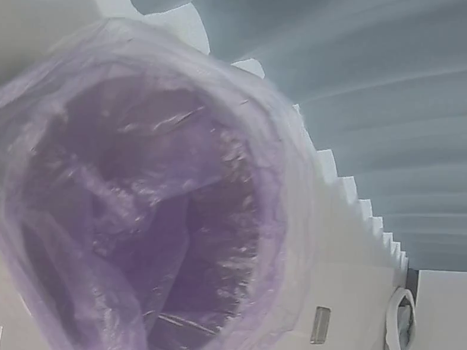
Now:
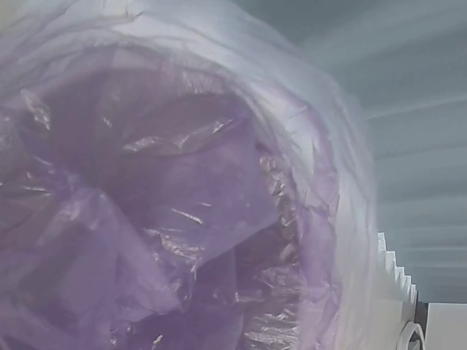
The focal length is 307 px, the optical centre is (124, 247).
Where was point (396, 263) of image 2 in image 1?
[384, 228]
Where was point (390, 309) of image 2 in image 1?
[381, 275]
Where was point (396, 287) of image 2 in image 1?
[385, 253]
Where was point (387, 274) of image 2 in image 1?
[375, 239]
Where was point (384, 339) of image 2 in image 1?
[374, 303]
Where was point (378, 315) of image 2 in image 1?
[367, 279]
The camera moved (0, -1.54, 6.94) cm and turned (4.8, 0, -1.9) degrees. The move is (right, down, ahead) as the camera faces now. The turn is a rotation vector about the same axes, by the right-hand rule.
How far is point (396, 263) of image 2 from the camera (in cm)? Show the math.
Same point in image 1: (384, 228)
Lens distortion: too large to triangulate
Depth ≈ 107.7 cm
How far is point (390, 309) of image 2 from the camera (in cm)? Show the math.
Same point in image 1: (381, 275)
Lens distortion: too large to triangulate
Depth ≈ 113.1 cm
